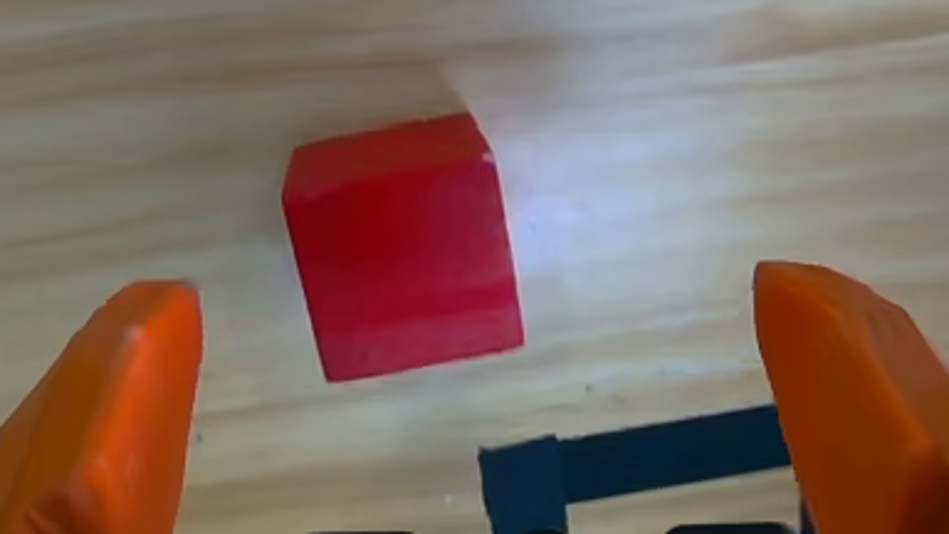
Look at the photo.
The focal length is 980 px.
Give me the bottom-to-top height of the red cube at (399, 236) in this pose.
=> 4.0 centimeters
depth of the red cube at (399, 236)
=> 18.3 centimeters
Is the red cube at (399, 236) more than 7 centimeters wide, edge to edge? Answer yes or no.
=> No
